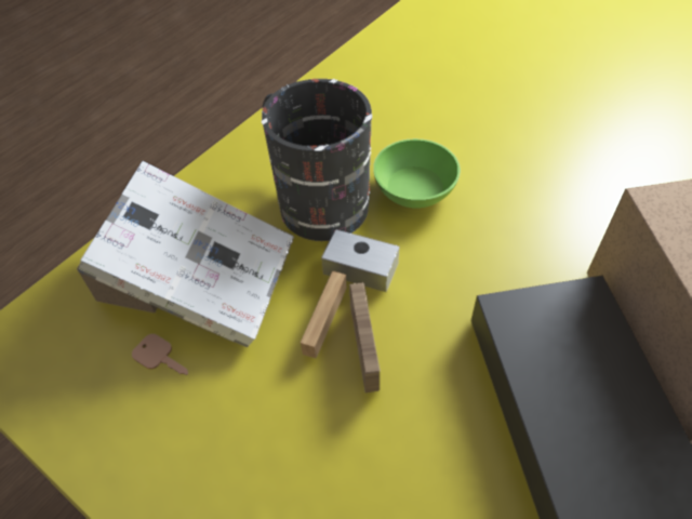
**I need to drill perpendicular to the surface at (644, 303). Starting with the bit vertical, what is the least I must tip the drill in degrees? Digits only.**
90

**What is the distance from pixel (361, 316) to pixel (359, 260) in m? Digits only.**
0.067

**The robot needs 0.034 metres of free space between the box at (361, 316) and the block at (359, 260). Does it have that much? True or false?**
False.

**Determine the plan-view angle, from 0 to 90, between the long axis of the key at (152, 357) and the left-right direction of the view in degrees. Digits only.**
33

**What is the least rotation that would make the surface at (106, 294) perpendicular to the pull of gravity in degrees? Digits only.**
90

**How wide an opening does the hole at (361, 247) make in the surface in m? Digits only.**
0.015

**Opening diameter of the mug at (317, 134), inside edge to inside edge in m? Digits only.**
0.087

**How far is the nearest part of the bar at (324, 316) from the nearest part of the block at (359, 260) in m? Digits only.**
0.007

